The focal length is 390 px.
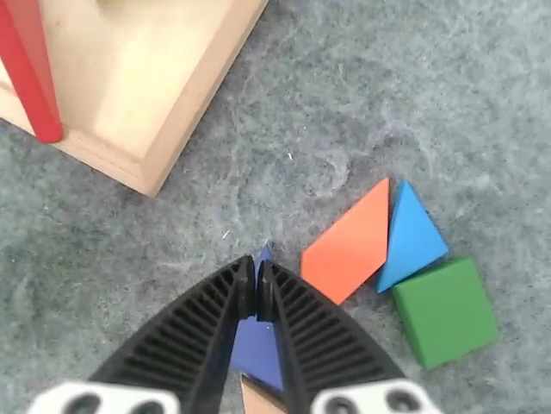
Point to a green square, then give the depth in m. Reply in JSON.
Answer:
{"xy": [447, 311], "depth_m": 0.159}

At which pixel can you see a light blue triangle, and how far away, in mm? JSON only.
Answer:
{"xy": [415, 231], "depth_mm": 161}

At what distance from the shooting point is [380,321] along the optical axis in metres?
0.166

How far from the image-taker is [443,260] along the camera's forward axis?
16.8cm

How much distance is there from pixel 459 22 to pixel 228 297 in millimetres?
159

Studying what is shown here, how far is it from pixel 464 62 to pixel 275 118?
0.089 m

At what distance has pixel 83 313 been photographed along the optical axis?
0.521 feet

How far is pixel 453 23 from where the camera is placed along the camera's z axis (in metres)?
0.176

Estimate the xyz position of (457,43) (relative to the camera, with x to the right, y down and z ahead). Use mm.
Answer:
(78, -73, 175)

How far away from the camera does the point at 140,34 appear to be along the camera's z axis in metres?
0.163

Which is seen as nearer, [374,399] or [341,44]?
[374,399]

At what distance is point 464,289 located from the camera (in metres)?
0.160

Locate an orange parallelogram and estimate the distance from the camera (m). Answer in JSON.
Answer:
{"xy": [349, 246], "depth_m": 0.159}

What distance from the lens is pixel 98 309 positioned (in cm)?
15.9

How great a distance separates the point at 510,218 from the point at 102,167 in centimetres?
17.4

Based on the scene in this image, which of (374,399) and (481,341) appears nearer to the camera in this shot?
(374,399)

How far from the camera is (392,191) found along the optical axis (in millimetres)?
169

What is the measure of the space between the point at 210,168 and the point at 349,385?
0.111 meters

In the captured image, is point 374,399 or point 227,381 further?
point 227,381

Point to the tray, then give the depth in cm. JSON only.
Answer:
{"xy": [182, 121], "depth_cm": 15.7}

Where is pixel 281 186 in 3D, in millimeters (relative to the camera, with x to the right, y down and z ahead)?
(-1, -9, 167)
